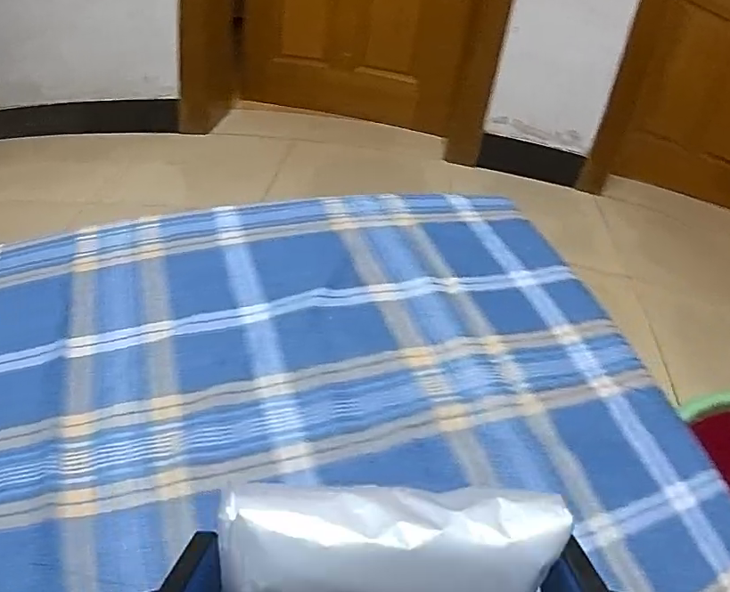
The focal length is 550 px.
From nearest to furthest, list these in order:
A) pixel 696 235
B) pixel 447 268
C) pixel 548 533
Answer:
1. pixel 548 533
2. pixel 447 268
3. pixel 696 235

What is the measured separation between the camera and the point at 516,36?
1.452 m

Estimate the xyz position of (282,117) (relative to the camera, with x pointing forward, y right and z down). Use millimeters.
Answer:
(1893, -294, -649)

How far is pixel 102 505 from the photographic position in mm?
174

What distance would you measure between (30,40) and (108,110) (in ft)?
1.405

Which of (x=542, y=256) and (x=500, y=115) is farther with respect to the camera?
(x=500, y=115)

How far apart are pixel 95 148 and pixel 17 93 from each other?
463mm

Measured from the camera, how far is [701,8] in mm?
1450

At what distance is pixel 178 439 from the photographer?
201 mm

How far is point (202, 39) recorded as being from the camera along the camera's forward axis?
5.155 feet

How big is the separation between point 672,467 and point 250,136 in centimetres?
174.4

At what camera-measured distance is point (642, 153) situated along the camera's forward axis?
1.838 m

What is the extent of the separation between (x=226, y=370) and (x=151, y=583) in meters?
0.099

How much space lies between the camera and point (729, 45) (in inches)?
59.62

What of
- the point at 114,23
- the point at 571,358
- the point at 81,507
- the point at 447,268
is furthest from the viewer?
the point at 114,23

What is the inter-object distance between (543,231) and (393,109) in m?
0.743

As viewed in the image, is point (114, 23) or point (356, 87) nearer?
point (114, 23)

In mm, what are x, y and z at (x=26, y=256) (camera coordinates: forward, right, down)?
(284, -202, -32)

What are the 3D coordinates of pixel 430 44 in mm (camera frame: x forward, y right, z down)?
(1717, 206, -862)

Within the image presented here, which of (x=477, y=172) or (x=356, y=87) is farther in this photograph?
(x=356, y=87)

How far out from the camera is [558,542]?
3.78 inches

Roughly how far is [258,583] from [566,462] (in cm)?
15.8

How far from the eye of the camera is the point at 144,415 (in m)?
0.208
